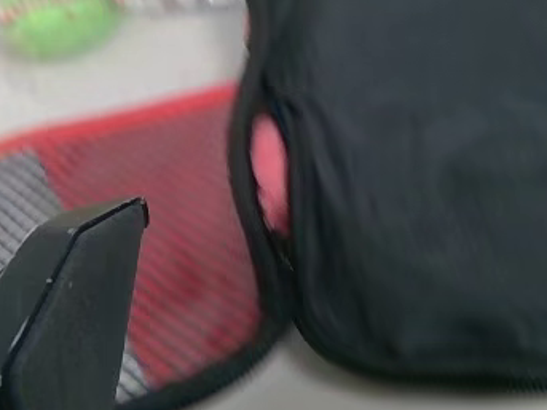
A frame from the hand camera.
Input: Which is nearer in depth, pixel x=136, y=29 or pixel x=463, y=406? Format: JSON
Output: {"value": "pixel x=463, y=406"}
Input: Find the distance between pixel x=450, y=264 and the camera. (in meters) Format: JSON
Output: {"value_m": 0.176}
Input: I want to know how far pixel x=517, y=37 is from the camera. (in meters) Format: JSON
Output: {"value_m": 0.227}
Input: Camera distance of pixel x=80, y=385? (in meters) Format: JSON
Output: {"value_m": 0.077}
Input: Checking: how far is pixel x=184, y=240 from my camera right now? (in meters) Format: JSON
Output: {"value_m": 0.191}
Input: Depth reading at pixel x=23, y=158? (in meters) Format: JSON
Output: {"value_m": 0.213}
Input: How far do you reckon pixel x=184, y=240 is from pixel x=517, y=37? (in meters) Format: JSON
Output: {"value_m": 0.143}
